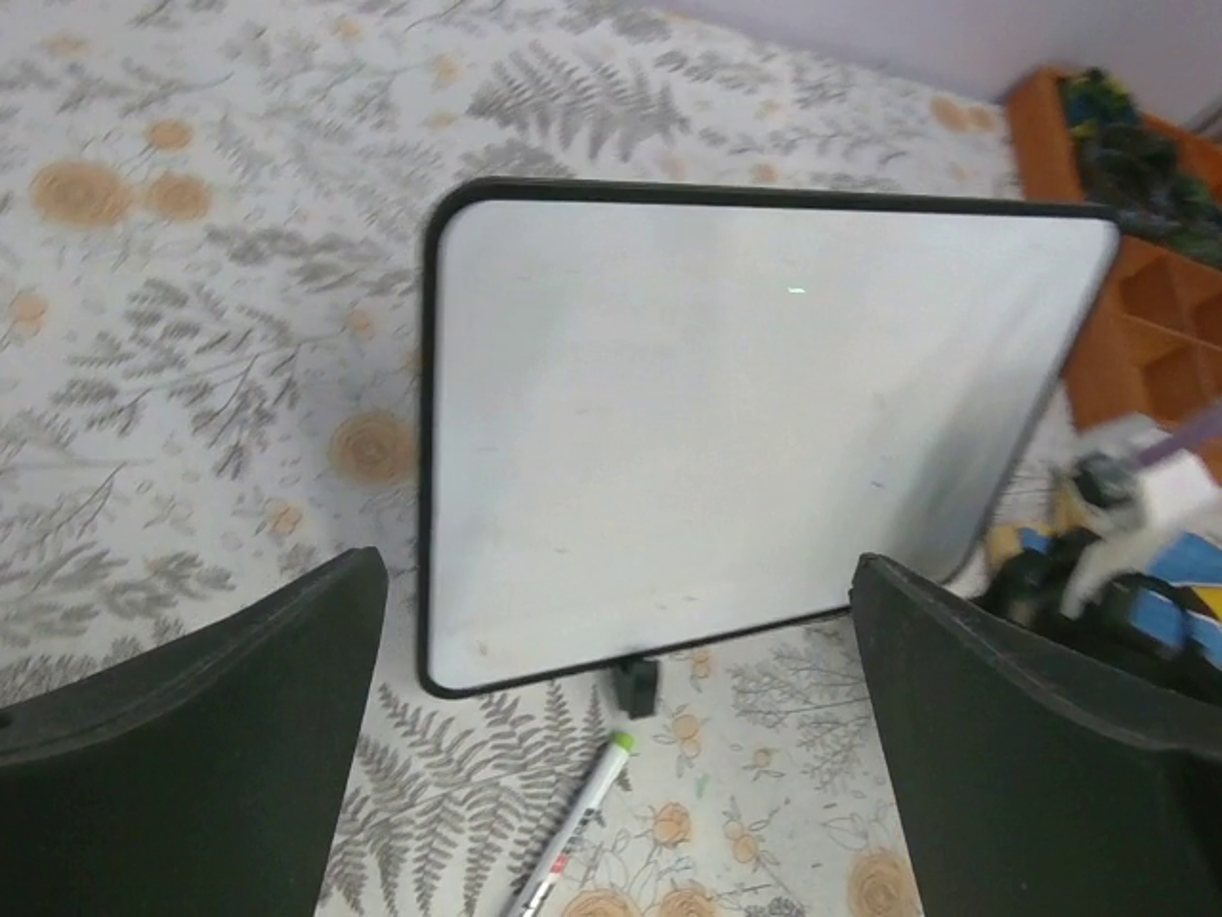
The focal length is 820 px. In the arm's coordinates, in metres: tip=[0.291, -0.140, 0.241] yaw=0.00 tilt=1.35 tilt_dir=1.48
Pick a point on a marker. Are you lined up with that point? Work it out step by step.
Marker: pixel (615, 753)
Where the gripper would land if it went straight down: (422, 738)
Gap right in the image: about 0.084 m
Gap up in the image: about -0.003 m
Image right, in the arm's axes = (cos(yaw), sin(yaw)) = (cos(0.00), sin(0.00)) = (1.000, 0.000)
Image up, in the arm's axes = (-sin(yaw), cos(yaw)) = (0.000, 1.000)
Move = gap right * image right + gap up * image up = 0.084 * (1.000, 0.000) + (-0.003) * (0.000, 1.000) = (0.084, -0.003) m
New position = tip + move = (0.291, -0.140) + (0.084, -0.003) = (0.375, -0.143) m
Length of the move = sqrt(0.084^2 + (-0.003)^2) = 0.084 m
Lined up (within 0.02 m)? 0.084 >= 0.02, so no
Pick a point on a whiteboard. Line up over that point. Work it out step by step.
Whiteboard: pixel (739, 383)
Where the gripper would land if it went straight down: (422, 738)
Gap right in the image: about 0.086 m
Gap up in the image: about 0.119 m
Image right, in the arm's axes = (cos(yaw), sin(yaw)) = (cos(0.00), sin(0.00)) = (1.000, 0.000)
Image up, in the arm's axes = (-sin(yaw), cos(yaw)) = (0.000, 1.000)
Move = gap right * image right + gap up * image up = 0.086 * (1.000, 0.000) + 0.119 * (0.000, 1.000) = (0.086, 0.119) m
New position = tip + move = (0.291, -0.140) + (0.086, 0.119) = (0.377, -0.021) m
Length of the move = sqrt(0.086^2 + 0.119^2) = 0.147 m
Lined up already (within 0.02 m)? 0.147 >= 0.02, so no
